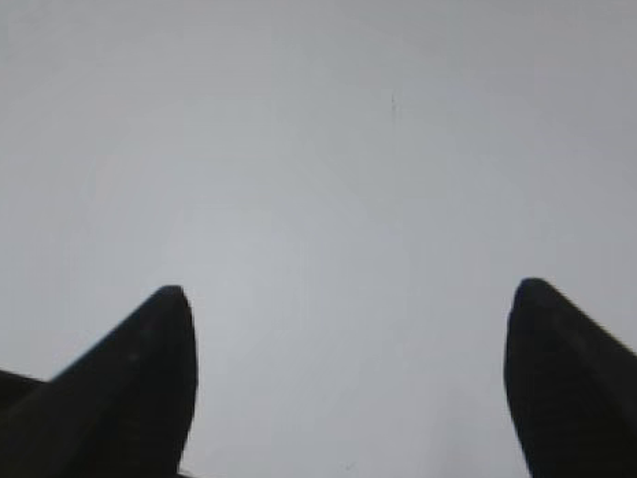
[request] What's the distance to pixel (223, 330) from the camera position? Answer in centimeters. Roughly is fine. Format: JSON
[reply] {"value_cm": 35}
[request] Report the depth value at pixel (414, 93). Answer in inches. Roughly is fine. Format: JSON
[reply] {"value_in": 16}
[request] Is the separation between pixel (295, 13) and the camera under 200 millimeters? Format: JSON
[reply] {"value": false}
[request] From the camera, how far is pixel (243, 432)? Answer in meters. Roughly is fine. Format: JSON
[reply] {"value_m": 0.33}
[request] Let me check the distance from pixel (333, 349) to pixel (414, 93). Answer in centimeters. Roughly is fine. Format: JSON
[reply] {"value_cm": 17}
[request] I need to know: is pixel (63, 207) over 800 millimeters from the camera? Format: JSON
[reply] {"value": false}
